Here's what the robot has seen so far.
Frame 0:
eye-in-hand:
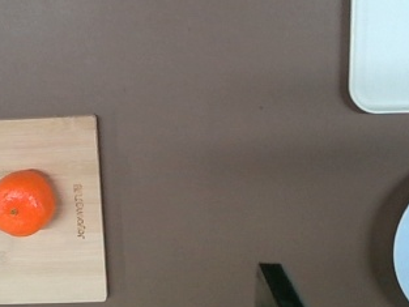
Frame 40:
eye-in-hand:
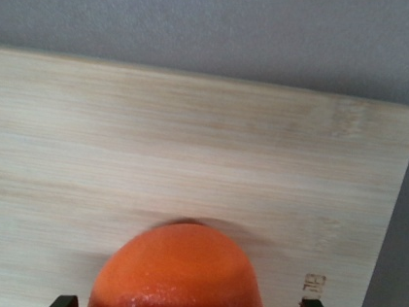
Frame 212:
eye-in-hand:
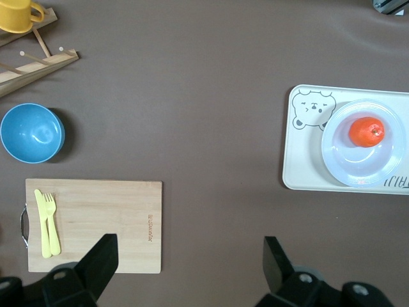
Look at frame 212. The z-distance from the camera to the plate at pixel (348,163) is 64 centimetres.
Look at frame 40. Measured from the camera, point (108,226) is 18 centimetres away.
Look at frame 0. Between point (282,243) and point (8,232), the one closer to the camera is point (8,232).
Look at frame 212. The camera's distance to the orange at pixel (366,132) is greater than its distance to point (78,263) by 46 centimetres.
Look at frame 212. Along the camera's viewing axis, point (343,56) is 62 centimetres out.
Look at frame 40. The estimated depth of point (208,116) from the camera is 16 centimetres.
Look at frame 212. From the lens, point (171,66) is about 61 centimetres away.
